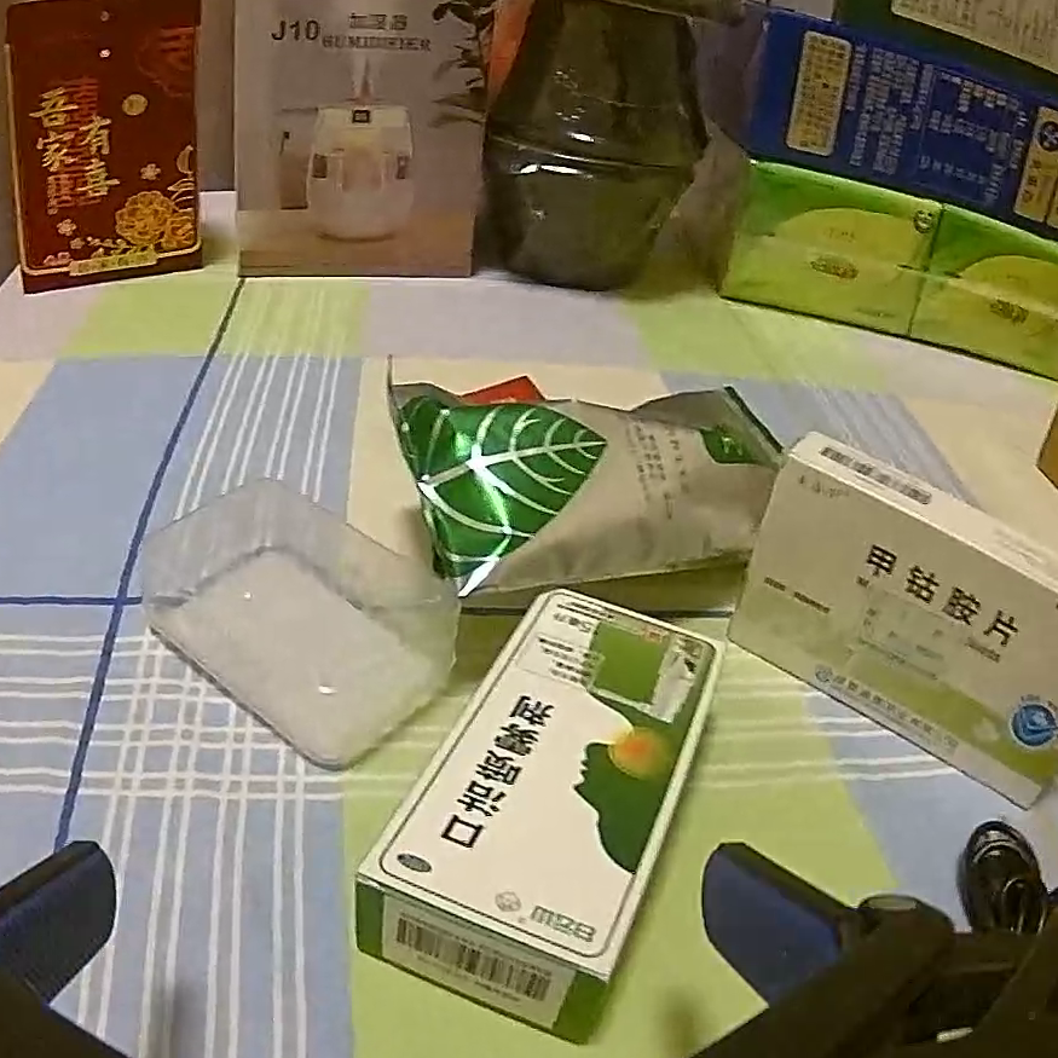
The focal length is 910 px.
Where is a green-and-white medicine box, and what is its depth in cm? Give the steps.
Location: (543, 793)
Opposite edges: (430, 762), (660, 849)
Size in the image = sqrt((660 - 430)**2 + (849 - 762)**2) = 246 px
True size ~ 5.4 cm
Depth = focal length * true size / size in the image = 910 * 5.4 / 246 = 20.0 cm
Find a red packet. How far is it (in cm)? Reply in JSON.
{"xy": [102, 136], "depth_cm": 39.7}
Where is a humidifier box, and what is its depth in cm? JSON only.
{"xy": [363, 109], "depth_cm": 41.2}
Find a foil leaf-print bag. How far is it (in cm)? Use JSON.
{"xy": [576, 492], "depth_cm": 25.3}
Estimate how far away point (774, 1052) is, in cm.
6.6
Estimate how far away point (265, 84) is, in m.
0.40
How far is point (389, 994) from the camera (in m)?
0.19
